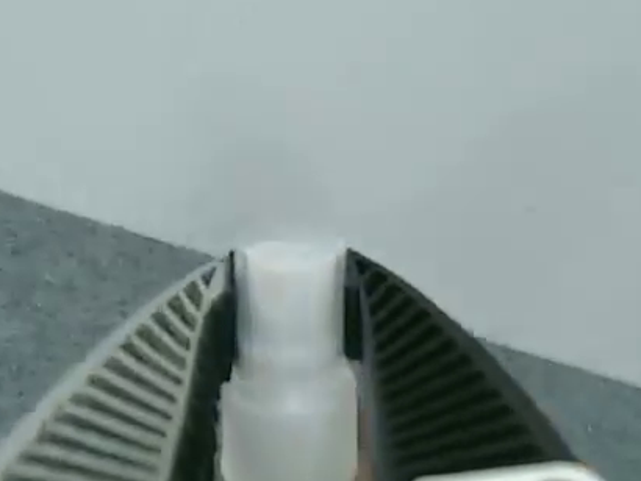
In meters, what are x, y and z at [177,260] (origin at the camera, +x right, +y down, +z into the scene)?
(-0.118, 0.016, 0.586)

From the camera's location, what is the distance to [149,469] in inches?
3.36

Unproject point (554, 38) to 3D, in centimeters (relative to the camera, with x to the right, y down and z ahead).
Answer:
(16.4, -14.2, 48.6)

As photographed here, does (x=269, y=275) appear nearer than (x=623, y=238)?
Yes

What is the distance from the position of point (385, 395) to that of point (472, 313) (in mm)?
594

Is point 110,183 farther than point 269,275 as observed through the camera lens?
Yes

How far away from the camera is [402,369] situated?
0.342 feet

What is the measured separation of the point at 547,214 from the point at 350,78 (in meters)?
0.219

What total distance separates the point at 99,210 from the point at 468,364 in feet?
1.768

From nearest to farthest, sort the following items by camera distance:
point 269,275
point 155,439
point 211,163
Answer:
point 155,439 → point 269,275 → point 211,163

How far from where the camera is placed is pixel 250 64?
514mm

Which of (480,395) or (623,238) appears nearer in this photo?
(480,395)

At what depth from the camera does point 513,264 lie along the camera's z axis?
0.647m

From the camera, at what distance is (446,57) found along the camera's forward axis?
496 millimetres

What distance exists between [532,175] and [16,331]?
0.402 metres

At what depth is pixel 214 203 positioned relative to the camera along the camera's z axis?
603mm

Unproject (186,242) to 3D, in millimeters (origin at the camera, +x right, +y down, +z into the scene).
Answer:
(-117, 2, 622)

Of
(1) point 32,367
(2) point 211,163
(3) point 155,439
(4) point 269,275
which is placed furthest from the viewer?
(2) point 211,163

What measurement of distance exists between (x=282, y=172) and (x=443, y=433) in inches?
19.70

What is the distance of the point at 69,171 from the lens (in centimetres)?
57.5

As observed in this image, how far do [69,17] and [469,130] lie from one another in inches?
11.99

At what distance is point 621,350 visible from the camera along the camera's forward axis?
70.6cm

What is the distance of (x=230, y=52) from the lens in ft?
1.663
